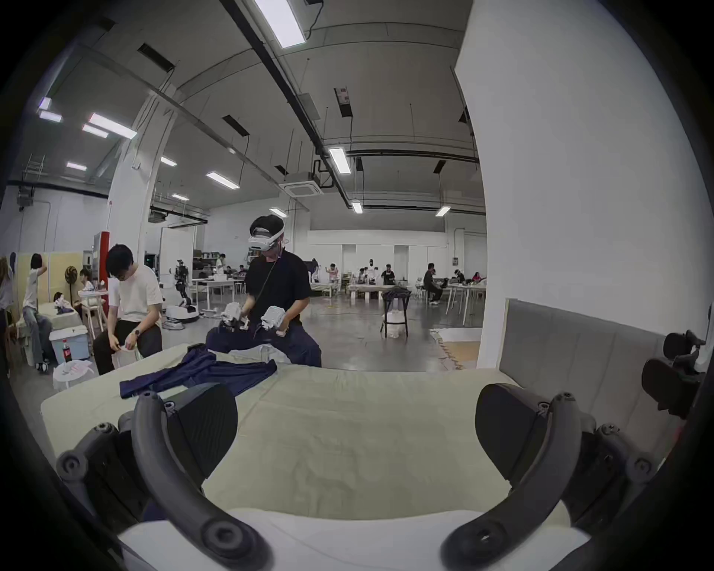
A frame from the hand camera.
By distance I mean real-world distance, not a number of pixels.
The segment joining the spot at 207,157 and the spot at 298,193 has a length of 4.37 meters.
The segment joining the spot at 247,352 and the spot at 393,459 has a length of 1.14 meters.
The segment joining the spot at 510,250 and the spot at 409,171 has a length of 8.33 meters.
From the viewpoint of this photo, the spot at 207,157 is 5.61 meters away.
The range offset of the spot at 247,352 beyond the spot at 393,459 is 0.80 meters.
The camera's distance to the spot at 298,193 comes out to 5.72 meters.
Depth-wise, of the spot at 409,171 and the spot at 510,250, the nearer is the spot at 510,250.
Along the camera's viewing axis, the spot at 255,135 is 5.12 meters out.
